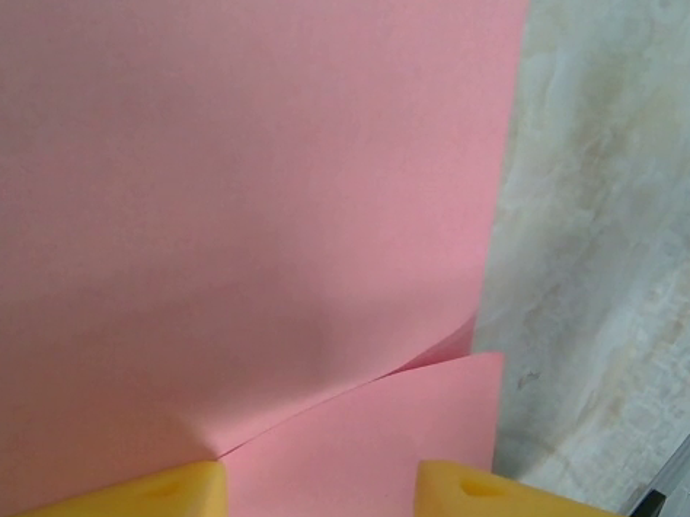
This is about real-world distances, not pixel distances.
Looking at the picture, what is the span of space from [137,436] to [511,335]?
108 millimetres

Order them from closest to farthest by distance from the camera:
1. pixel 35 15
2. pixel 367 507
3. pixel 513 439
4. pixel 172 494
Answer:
pixel 35 15
pixel 172 494
pixel 367 507
pixel 513 439

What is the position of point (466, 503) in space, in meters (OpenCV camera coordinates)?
(0.016, 0.032, 0.074)

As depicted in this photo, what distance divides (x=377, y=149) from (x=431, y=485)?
5.1cm

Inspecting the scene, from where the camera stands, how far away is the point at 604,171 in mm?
160

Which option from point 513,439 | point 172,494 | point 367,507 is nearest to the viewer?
point 172,494

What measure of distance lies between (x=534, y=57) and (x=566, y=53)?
13mm

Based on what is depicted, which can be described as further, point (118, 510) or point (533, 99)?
point (533, 99)

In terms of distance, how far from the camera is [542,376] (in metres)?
0.18

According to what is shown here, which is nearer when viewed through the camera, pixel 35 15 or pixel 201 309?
pixel 35 15

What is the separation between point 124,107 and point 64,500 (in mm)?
51

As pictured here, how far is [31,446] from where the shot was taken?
0.07m

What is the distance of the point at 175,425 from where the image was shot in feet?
0.26

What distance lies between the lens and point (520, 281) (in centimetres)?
14.7

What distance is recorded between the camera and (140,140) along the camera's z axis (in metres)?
0.06

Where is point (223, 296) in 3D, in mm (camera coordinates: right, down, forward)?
(-17, 5, 78)

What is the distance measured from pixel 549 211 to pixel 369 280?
0.216 ft

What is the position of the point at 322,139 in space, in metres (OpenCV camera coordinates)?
(-0.003, -0.017, 0.081)

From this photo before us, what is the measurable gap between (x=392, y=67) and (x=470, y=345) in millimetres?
75

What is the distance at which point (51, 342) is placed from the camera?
2.45 inches

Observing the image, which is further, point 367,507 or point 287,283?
point 367,507

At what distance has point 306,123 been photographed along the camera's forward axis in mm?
78

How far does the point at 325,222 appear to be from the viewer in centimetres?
8.7
